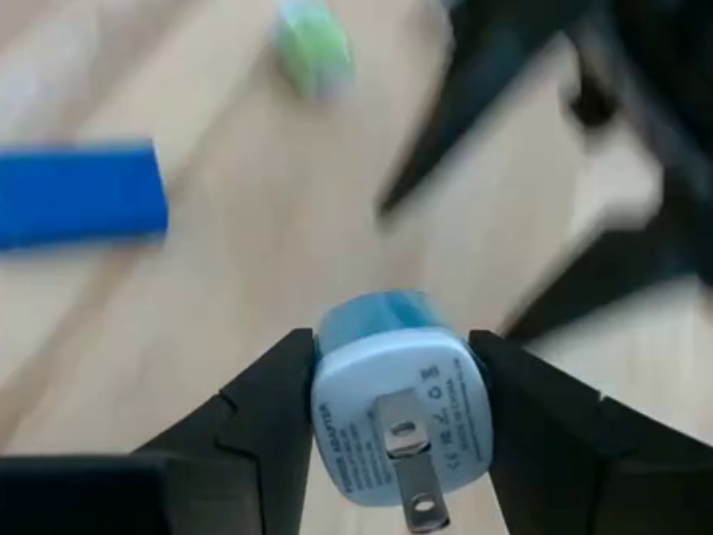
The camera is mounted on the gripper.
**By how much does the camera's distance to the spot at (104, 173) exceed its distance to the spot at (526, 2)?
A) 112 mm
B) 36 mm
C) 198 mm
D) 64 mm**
D)

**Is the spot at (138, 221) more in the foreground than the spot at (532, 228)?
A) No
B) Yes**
B)

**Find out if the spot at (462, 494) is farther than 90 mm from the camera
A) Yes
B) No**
A)

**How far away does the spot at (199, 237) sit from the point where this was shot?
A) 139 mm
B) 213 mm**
B)

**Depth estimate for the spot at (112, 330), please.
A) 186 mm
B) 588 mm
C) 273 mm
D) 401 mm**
A)

